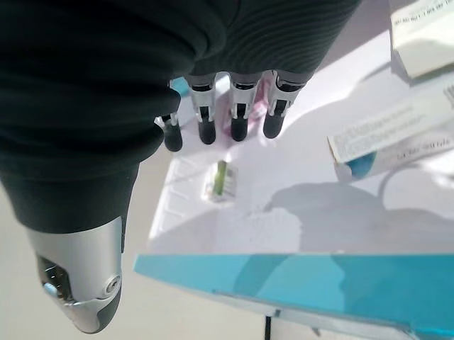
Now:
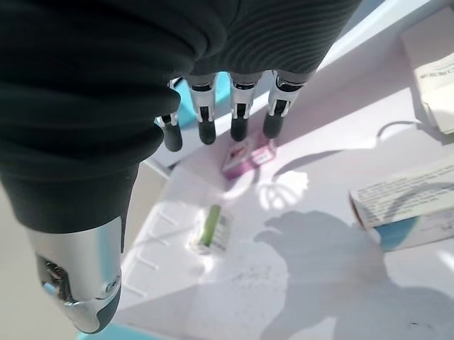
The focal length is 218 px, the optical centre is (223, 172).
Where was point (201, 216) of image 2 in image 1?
[211, 171]
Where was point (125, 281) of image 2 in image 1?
[160, 227]
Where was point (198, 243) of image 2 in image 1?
[212, 193]
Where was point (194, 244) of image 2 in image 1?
[208, 195]
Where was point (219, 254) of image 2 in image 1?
[230, 199]
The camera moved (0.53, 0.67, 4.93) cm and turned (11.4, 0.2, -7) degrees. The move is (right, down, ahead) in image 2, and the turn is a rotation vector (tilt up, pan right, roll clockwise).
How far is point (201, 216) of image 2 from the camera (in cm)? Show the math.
Match in image 1: (211, 171)
Lens distortion: small
With the camera's turn undone = (211, 171) rotated by (-11.4, -0.2, 7) degrees = (208, 213)
Disparity in x = 208 - 201 = 7 px, too small to triangulate
Depth ≈ 33.4 cm
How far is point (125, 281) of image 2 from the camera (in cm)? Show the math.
Match in image 1: (160, 227)
Lens distortion: small
With the camera's turn undone = (160, 227) rotated by (-11.4, -0.2, 7) degrees = (145, 267)
Disparity in x = 145 - 125 = 20 px
Pixels from centre = 145 - 223 = -78 px
Depth = (focal length * move right - pixels from centre * move ahead) / disparity = (218 * 0.53 - (-78) * 4.93) / 20 = (115.54 - (-384.54)) / 20 = 500.08 / 20 = 25.0 cm
